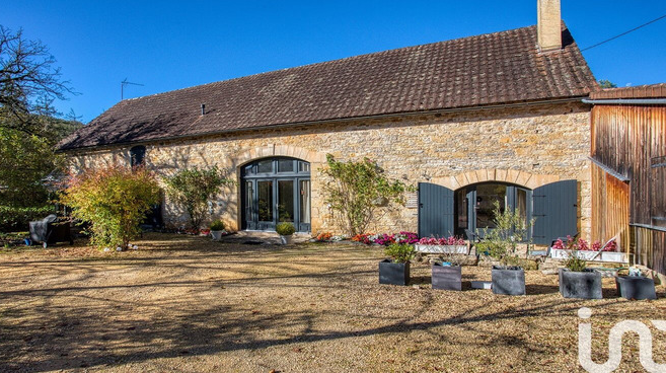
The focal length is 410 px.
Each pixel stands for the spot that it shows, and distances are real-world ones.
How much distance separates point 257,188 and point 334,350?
978cm

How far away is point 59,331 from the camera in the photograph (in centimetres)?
428

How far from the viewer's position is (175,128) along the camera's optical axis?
14743mm

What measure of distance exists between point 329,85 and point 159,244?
7305mm

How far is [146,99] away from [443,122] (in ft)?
47.3

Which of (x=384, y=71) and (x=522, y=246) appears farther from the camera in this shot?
(x=384, y=71)

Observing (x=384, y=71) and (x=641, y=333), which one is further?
(x=384, y=71)

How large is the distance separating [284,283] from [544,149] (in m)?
6.95

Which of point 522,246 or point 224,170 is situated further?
point 224,170

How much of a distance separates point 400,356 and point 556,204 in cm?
745

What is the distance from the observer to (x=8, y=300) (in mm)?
5557

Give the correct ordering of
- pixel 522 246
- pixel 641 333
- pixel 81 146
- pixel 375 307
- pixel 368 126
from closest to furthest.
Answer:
1. pixel 641 333
2. pixel 375 307
3. pixel 522 246
4. pixel 368 126
5. pixel 81 146

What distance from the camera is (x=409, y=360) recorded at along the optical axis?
3.55m

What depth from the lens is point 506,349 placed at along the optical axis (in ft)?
12.4

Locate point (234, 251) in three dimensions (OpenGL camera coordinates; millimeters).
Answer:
(-2473, -1641, -10054)

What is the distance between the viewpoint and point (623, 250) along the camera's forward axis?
23.9 ft

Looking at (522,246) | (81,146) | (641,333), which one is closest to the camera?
(641,333)

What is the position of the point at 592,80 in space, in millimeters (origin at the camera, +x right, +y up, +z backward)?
(5802, 2368, -9416)

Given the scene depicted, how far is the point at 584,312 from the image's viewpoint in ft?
15.8

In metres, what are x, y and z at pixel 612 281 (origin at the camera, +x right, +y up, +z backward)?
(4.37, -1.49, -6.51)

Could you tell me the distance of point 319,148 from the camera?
39.3ft

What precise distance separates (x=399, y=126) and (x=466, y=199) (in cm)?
257

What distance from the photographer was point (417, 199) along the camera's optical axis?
10745 mm
